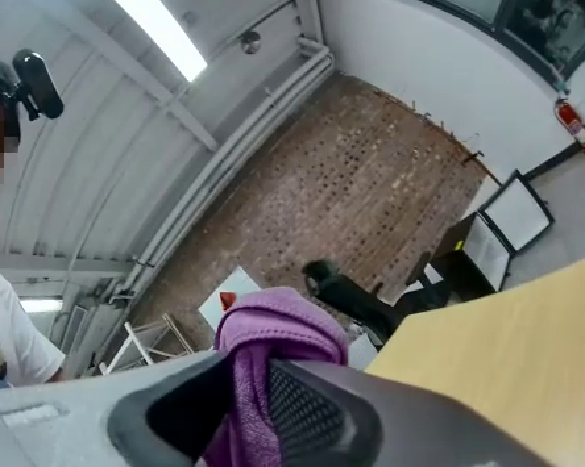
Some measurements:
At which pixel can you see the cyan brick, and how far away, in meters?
not in this picture
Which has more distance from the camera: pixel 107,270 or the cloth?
pixel 107,270
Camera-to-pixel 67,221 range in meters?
1.11
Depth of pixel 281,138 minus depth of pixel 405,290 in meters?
0.49
